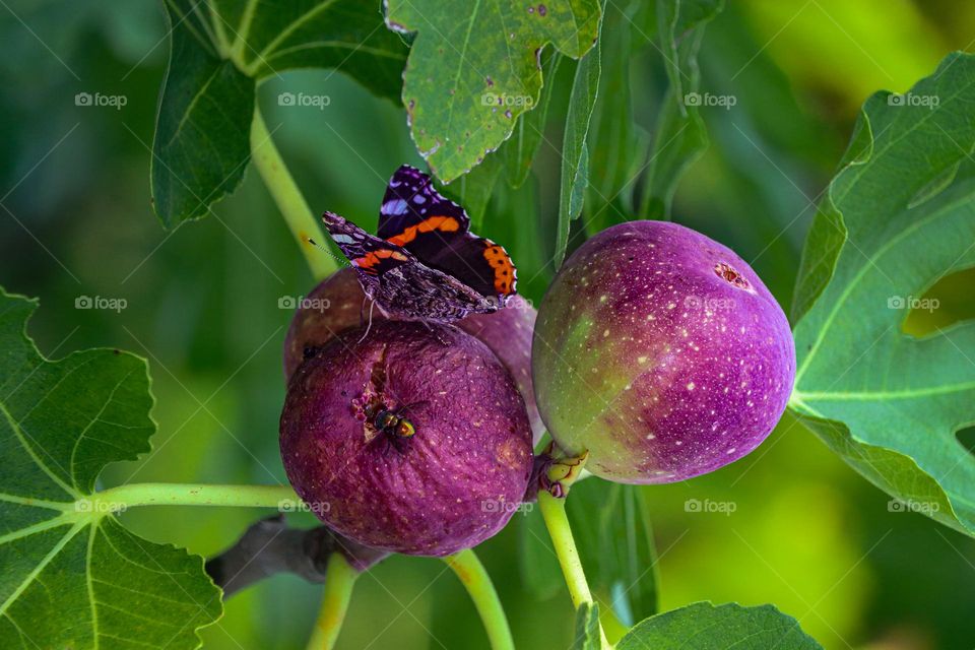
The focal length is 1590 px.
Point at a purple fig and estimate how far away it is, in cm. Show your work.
Location: (358, 309)
Edges: (297, 311), (530, 351)
Span in the image = sqrt((530 - 297)^2 + (351 - 311)^2) = 236 px
Real span ≈ 4.6 cm
Distance = focal length * real span / span in the image = 1590 * 4.6 / 236 = 31.0 cm
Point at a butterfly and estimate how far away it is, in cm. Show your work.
Location: (426, 256)
Edges: (326, 213), (507, 299)
Span in the image = sqrt((507 - 326)^2 + (299 - 213)^2) = 200 px
Real span ≈ 3.5 cm
Distance = focal length * real span / span in the image = 1590 * 3.5 / 200 = 27.8 cm
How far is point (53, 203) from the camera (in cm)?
40.5
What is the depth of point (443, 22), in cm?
25.9
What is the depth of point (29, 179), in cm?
39.6
